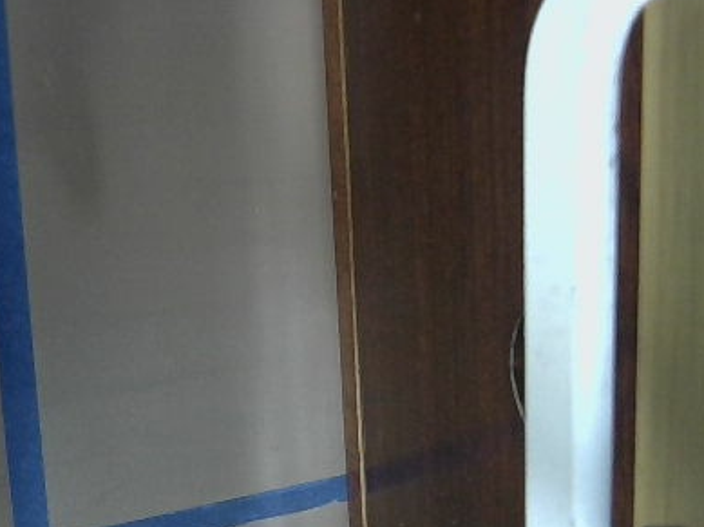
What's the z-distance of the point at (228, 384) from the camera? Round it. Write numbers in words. Twenty-seven centimetres
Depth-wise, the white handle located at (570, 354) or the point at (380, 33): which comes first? The white handle located at (570, 354)
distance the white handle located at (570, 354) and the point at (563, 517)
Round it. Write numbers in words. Three centimetres
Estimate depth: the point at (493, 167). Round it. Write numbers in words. Twenty centimetres
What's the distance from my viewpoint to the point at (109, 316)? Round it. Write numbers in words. Twenty-five centimetres
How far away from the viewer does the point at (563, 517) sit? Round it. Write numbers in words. Fourteen centimetres
